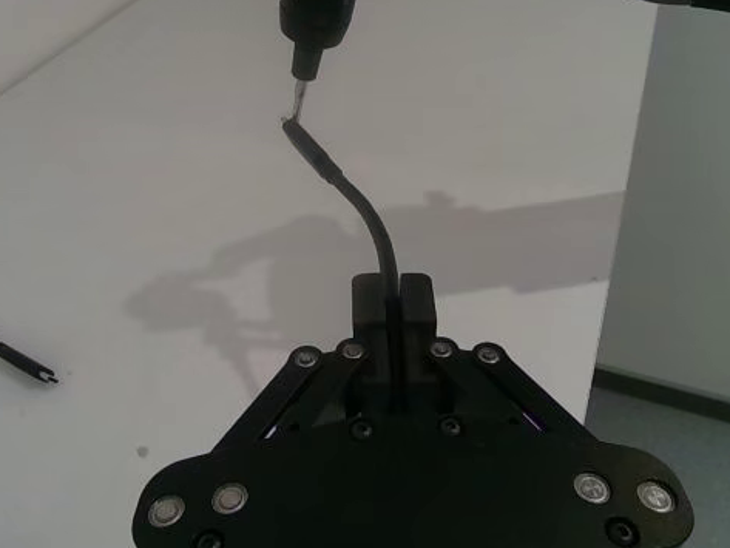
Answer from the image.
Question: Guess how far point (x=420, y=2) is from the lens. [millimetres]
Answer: Looking through the camera, point (x=420, y=2) is about 600 millimetres away.

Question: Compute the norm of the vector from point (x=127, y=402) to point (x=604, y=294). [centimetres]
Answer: The segment joining point (x=127, y=402) and point (x=604, y=294) has a length of 24.3 centimetres.

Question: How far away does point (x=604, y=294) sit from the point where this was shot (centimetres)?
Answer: The range from the camera to point (x=604, y=294) is 31.3 centimetres.

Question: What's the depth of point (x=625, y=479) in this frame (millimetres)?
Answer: The distance between the lens and point (x=625, y=479) is 104 millimetres.

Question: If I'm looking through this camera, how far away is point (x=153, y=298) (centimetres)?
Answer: In camera coordinates, point (x=153, y=298) has a depth of 33.7 centimetres.

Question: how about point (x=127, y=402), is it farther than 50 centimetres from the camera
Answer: No

